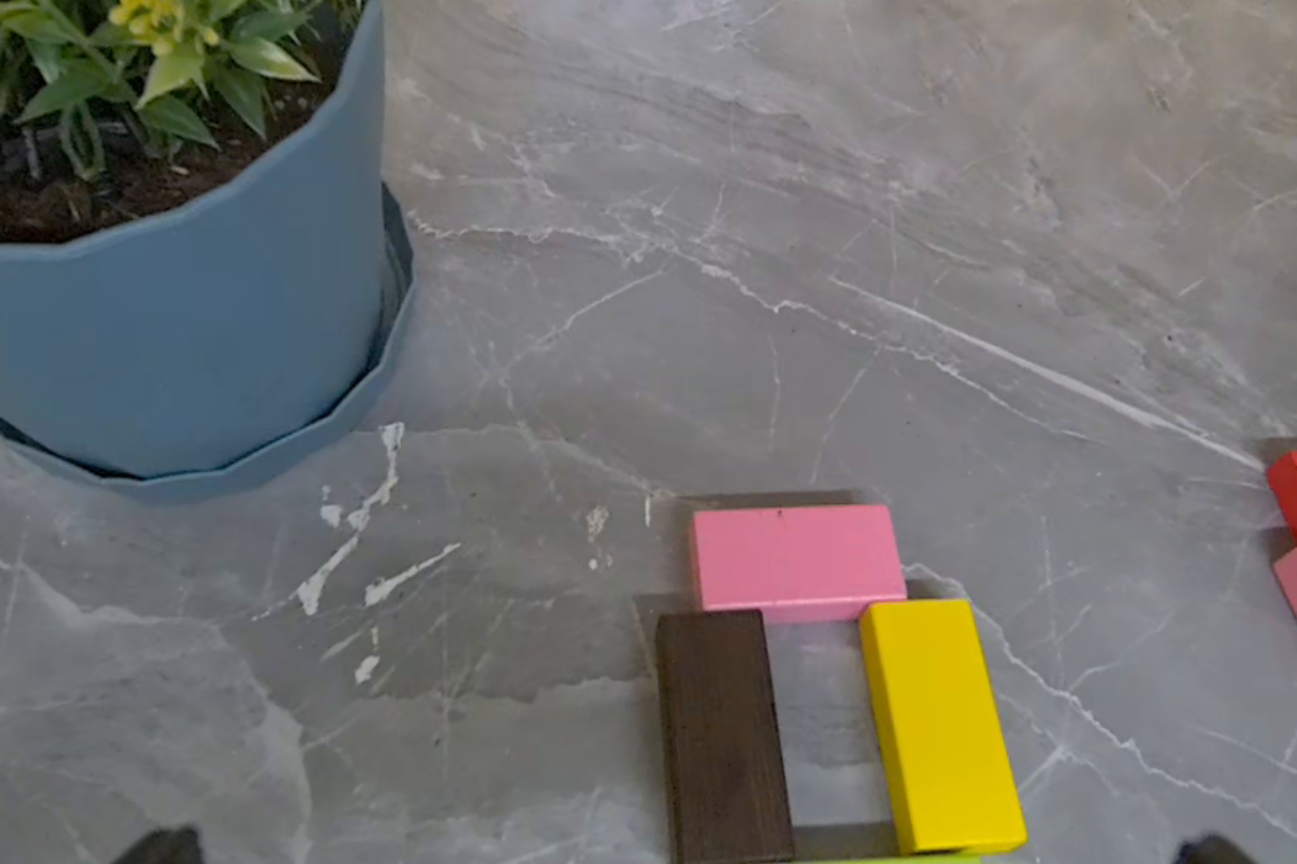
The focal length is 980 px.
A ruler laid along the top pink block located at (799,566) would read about 2in.
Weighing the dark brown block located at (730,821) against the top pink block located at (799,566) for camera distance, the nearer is the dark brown block.
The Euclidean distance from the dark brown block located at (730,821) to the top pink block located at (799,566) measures 3in.
